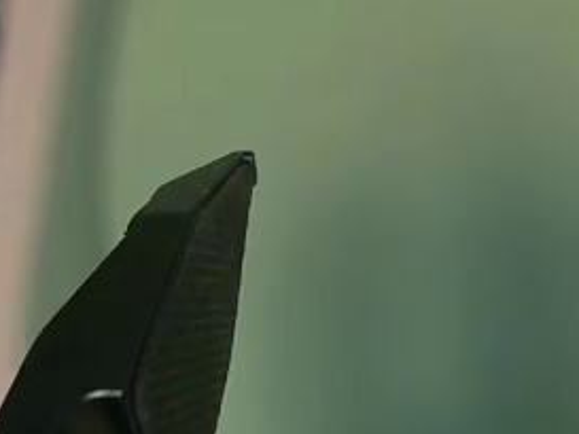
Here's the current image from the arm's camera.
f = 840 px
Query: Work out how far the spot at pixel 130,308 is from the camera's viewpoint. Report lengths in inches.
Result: Approx. 3.9 inches.
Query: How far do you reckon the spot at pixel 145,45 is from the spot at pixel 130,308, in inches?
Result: Approx. 7.4 inches.
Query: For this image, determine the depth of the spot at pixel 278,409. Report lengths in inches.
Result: Approx. 8.3 inches.
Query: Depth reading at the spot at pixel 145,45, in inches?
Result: Approx. 10.8 inches.
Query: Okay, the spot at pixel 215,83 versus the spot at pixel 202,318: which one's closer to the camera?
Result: The spot at pixel 202,318.
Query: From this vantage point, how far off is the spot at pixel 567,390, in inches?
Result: Approx. 8.0 inches.
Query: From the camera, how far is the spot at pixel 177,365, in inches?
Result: Approx. 4.0 inches.
